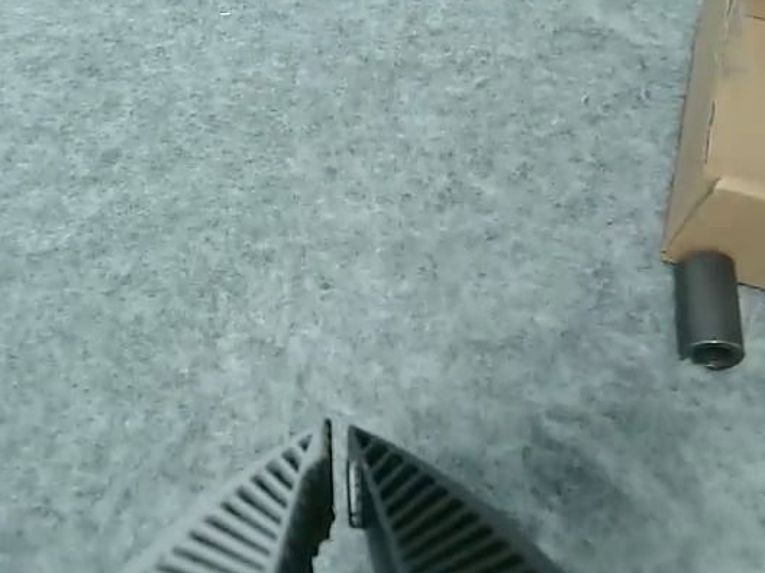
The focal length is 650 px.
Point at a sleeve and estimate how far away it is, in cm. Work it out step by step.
Position in the image: (709, 310)
Edge pixels: (701, 250), (712, 370)
Span in the image = √((712 - 701)² + (370 - 250)²) = 121 px
Physical span ≈ 4.0 cm
Distance = focal length × physical span / span in the image = 650 × 4.0 / 121 = 21.5 cm
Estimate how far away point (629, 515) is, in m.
0.181
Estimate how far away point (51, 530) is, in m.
0.177
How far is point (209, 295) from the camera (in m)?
0.206
